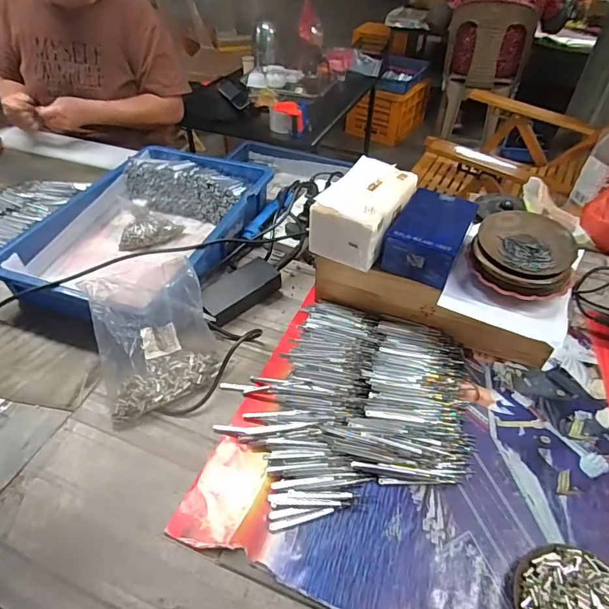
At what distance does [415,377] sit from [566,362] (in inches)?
9.11

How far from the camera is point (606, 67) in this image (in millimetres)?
1423

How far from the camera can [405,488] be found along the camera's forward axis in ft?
1.588

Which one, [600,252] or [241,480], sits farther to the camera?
[600,252]

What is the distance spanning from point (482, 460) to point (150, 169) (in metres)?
0.725

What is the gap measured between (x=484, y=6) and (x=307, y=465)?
199.7 cm

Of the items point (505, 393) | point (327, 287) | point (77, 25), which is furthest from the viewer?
point (77, 25)

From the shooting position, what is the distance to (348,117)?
2343mm

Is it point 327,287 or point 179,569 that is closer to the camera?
point 179,569

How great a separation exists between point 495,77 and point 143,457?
213.0 centimetres

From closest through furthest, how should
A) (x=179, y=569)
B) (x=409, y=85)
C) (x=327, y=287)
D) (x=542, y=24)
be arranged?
(x=179, y=569), (x=327, y=287), (x=542, y=24), (x=409, y=85)

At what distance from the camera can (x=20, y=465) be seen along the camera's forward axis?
487 millimetres

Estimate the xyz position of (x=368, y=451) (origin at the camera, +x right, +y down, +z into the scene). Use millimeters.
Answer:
(72, 166, 495)

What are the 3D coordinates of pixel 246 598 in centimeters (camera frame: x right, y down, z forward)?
(-5.4, 27.3, 40.6)

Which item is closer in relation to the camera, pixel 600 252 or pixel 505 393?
pixel 505 393

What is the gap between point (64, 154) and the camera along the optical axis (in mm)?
1023

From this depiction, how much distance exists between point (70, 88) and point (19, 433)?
0.856 m

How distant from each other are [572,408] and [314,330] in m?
0.346

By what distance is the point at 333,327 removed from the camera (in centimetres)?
60.1

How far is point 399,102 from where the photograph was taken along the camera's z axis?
218.9 cm

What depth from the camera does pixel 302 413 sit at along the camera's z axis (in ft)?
1.716

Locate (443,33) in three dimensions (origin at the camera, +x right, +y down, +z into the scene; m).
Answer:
(0.666, -1.302, 2.100)

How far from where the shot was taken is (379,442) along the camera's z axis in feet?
1.637
